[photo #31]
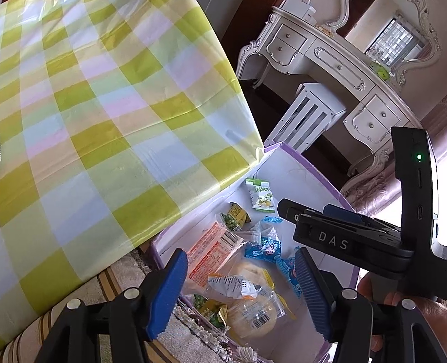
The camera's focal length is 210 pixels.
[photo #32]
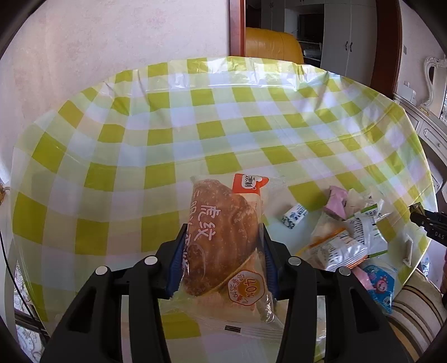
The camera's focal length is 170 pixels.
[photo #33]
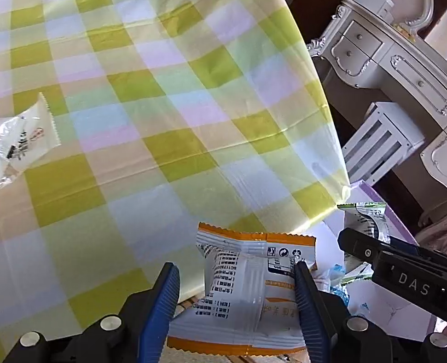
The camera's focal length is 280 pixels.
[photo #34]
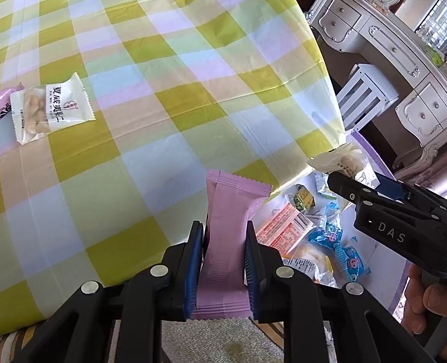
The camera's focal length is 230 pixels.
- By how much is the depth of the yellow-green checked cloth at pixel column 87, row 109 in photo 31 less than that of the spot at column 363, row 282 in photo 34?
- 106 millimeters
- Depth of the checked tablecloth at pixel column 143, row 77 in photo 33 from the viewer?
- 317 millimeters
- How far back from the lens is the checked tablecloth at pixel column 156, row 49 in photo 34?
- 243 millimeters
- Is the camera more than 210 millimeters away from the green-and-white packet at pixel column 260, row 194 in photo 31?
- Yes
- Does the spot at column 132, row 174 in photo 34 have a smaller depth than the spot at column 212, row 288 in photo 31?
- Yes
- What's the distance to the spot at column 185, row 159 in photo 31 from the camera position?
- 233 millimeters
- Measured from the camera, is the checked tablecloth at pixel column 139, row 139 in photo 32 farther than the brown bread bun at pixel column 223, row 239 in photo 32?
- Yes
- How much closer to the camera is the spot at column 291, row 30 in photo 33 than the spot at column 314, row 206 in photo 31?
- 69 millimeters
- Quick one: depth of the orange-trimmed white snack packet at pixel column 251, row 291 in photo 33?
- 102 millimeters
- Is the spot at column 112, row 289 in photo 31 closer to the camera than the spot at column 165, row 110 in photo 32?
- Yes
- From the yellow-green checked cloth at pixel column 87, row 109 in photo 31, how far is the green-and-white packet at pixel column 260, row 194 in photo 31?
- 325 millimeters
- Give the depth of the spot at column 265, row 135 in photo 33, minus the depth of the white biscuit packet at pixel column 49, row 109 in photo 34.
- 185 millimeters
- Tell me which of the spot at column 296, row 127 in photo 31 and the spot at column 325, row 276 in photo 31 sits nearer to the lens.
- The spot at column 325, row 276 in photo 31
